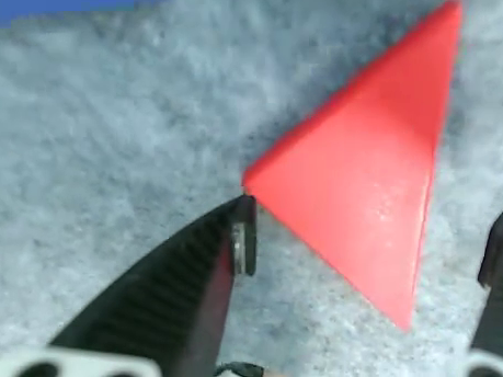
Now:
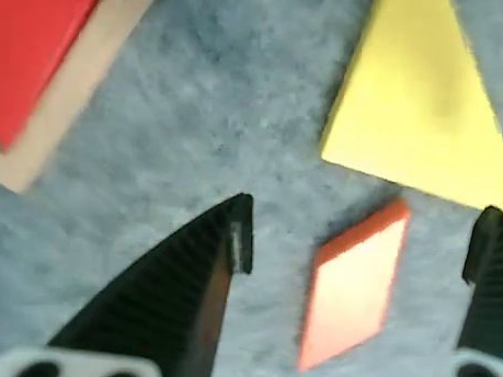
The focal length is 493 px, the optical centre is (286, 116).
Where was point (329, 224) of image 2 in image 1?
out of view
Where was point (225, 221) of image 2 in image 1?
on the gripper
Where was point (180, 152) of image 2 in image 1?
out of view
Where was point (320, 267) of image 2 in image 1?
out of view
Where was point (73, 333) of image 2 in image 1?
on the gripper
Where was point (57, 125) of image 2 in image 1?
out of view
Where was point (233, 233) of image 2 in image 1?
on the gripper
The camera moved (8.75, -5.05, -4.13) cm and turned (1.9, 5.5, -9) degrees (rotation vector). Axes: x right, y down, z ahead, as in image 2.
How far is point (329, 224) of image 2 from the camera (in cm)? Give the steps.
In image 1: out of view, so can't triangulate
Depth by eye ≈ 16.1 cm
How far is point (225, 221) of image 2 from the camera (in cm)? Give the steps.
In image 1: it moves with the camera, so can't triangulate
Depth by eye ≈ 11.0 cm
